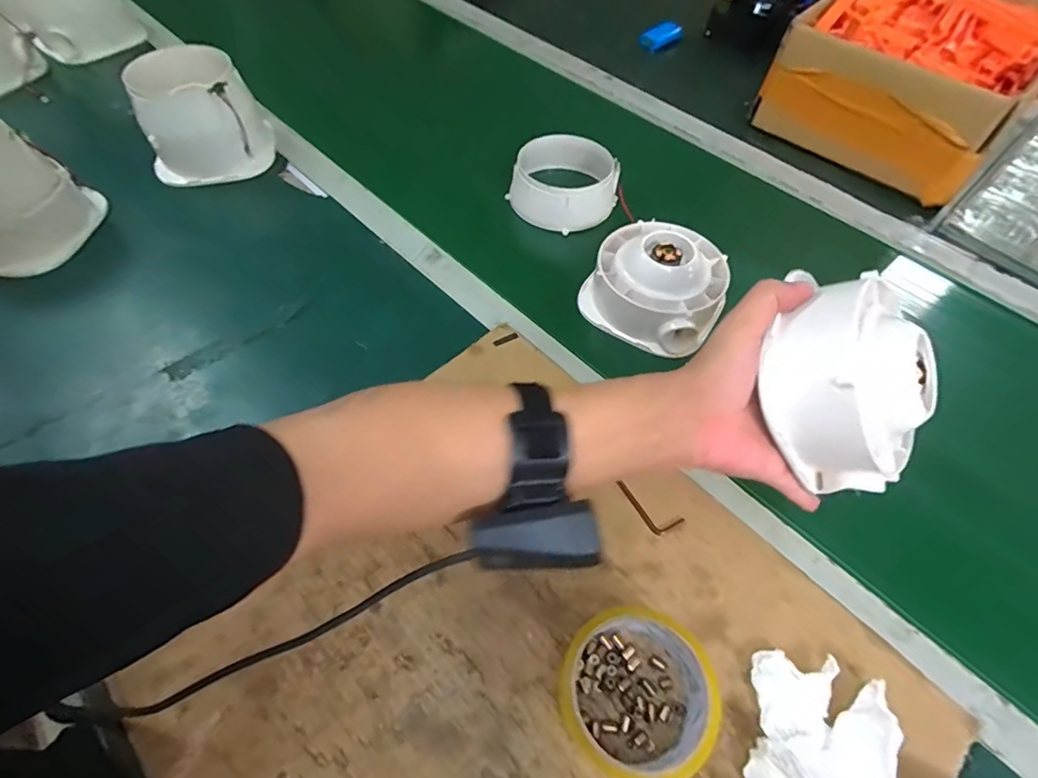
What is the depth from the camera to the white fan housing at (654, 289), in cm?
52.1
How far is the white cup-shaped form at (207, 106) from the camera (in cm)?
62.0
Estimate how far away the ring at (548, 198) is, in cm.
61.5
